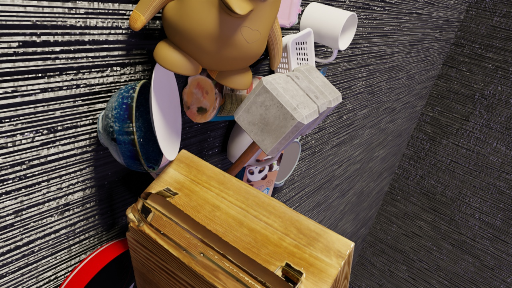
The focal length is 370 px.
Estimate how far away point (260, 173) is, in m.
0.785
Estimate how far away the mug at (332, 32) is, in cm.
75.0
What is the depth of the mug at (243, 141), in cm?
69.7
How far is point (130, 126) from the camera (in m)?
0.424
